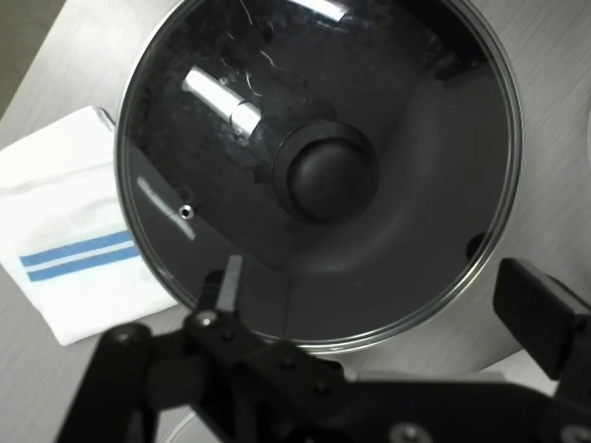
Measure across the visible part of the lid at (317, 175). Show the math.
True span ≈ 23.9 cm
Edges: (118, 175), (517, 175)
Apparent span = 517 - 118 = 399 px
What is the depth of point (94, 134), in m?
0.36
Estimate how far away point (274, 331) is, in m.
0.31
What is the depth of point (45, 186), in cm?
36.6
